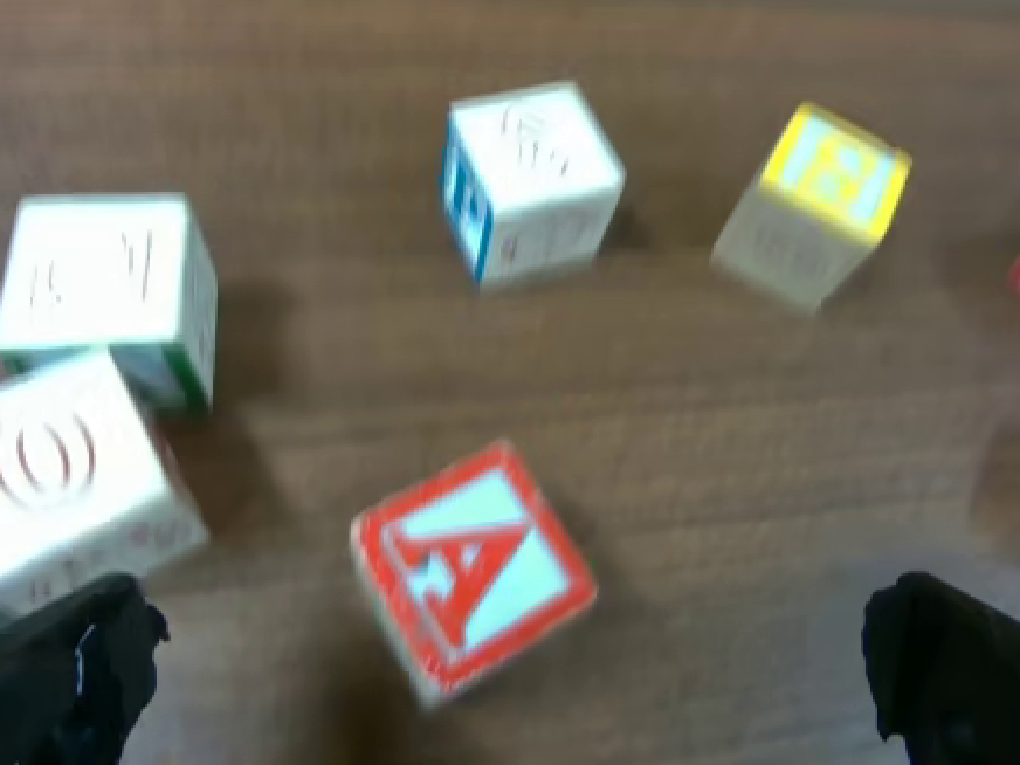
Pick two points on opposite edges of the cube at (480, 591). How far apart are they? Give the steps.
Actual span: about 3.3 cm
Edges: (419, 482), (516, 656)
Span in pixels = sqrt((516 - 419)^2 + (656 - 482)^2) = 199 px
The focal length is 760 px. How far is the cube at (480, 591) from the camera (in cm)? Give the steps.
Distance from the camera = focal length * actual span / span in pixels = 760 * 3.3 / 199 = 12.6 cm
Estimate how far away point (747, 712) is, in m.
0.143
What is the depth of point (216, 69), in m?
0.199
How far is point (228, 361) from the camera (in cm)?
16.1
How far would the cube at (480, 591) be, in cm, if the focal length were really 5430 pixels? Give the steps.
Distance from the camera = focal length * actual span / span in pixels = 5430 * 3.3 / 199 = 90.0 cm
